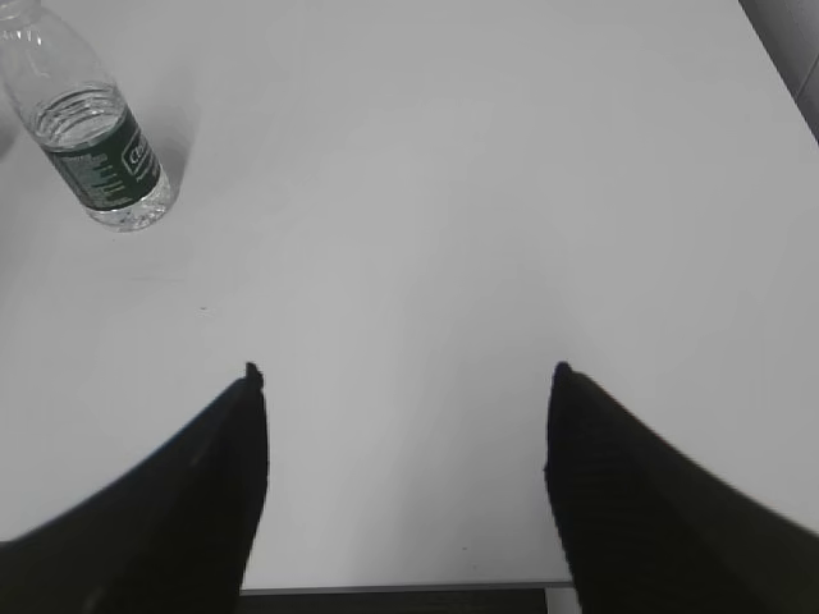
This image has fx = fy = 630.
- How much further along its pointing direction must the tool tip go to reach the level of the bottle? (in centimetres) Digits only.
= 29.9
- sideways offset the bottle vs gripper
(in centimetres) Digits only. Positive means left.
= 18.6
